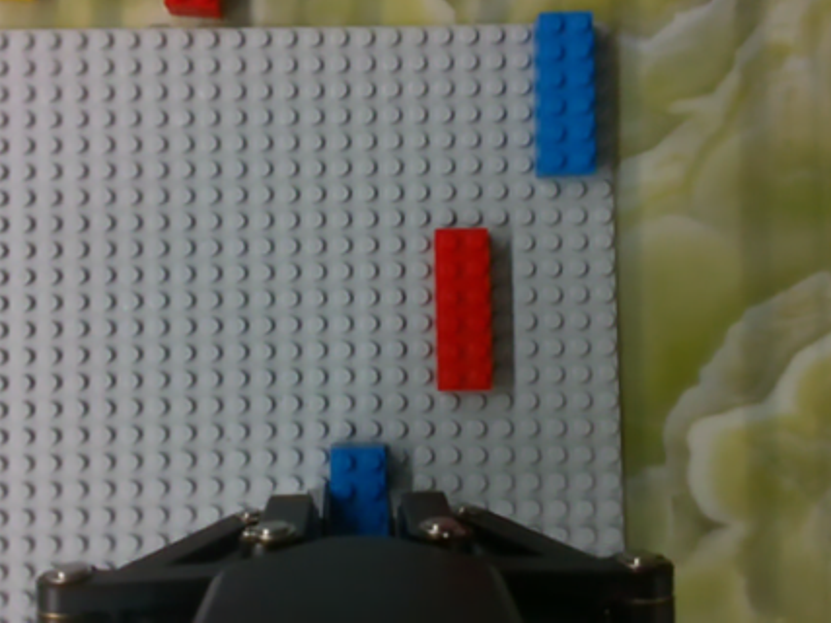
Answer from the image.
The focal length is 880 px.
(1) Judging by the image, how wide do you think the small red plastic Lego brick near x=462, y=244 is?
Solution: about 16 millimeters
